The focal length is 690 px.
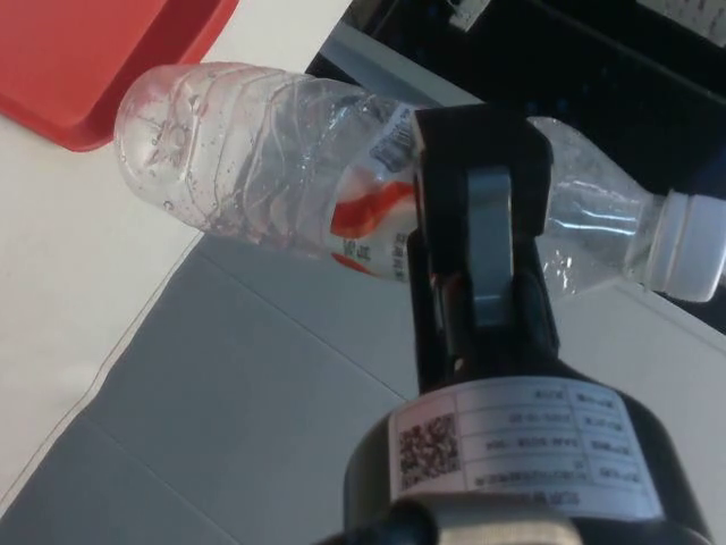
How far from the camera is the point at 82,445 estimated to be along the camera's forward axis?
142.7 centimetres

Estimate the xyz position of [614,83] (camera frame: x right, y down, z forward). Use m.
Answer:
(0.856, -0.692, 2.391)

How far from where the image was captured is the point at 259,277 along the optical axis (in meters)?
1.39

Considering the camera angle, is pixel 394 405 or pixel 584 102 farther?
pixel 584 102

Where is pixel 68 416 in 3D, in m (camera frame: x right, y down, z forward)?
(-0.312, 0.138, 0.733)

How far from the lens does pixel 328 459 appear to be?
4.307 ft

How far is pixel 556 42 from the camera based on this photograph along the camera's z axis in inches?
96.36

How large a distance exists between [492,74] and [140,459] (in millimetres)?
1812

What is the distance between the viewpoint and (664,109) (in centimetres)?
234.7

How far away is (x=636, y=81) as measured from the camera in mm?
2372

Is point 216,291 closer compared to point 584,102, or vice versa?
point 216,291

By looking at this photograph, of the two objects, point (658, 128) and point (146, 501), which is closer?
point (146, 501)

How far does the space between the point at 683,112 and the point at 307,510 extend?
1.85m

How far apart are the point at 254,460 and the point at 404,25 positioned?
185.2 cm

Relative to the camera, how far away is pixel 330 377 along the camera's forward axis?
1.33 m

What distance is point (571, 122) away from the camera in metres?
2.42

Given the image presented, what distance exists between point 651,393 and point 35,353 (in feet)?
3.40
